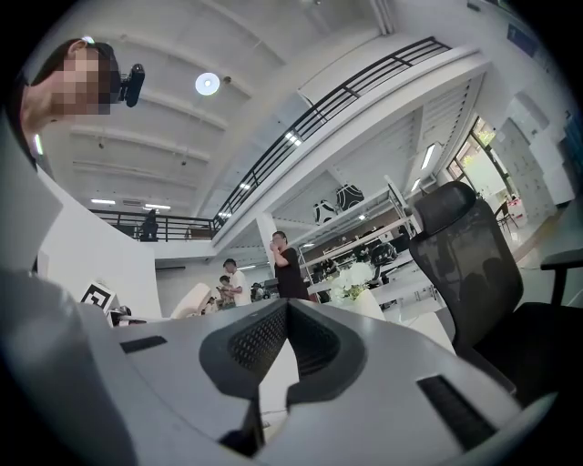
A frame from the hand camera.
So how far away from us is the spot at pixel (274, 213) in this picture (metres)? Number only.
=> 3.39
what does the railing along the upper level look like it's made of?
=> metal
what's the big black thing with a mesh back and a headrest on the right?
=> an office chair
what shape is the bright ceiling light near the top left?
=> round
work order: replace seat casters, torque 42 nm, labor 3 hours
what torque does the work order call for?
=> 42 nm
